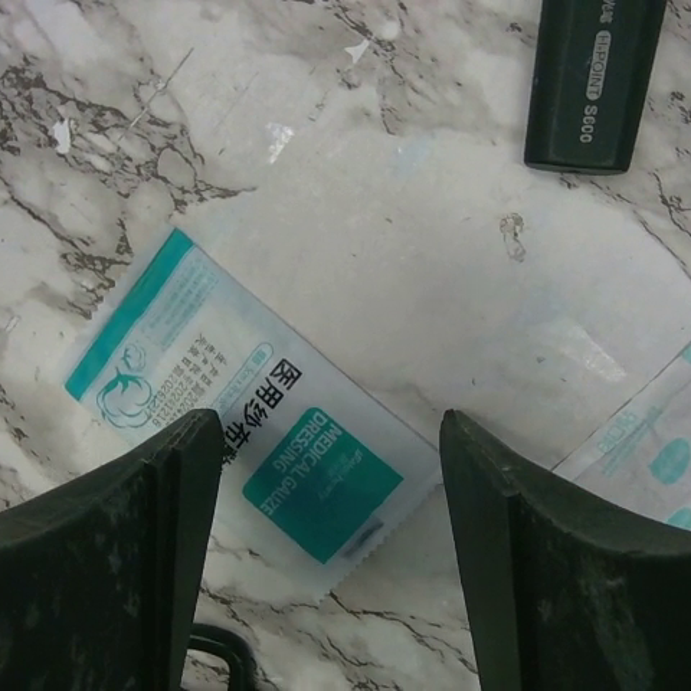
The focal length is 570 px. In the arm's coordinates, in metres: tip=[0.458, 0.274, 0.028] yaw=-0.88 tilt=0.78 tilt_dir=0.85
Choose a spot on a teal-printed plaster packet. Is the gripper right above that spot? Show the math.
Teal-printed plaster packet: pixel (327, 471)
Going straight down, the gripper lands at: (333, 417)
Gap right in the image ≈ -0.002 m
Gap up in the image ≈ -0.015 m
Image right, in the arm's axes = (cos(yaw), sin(yaw)) = (cos(-0.88), sin(-0.88)) = (0.637, -0.771)
Image up, in the arm's axes = (-sin(yaw), cos(yaw)) = (0.771, 0.637)
Move = gap right · image right + gap up · image up = -0.002 · (0.637, -0.771) + (-0.015) · (0.771, 0.637) = (-0.013, -0.008) m
Goal = tip + move = (0.458, 0.274) + (-0.013, -0.008) = (0.445, 0.266) m
Distance to move = √((-0.013)² + (-0.008)²) = 0.015 m
Lined up (within 0.02 m)? 0.015 < 0.02, so yes
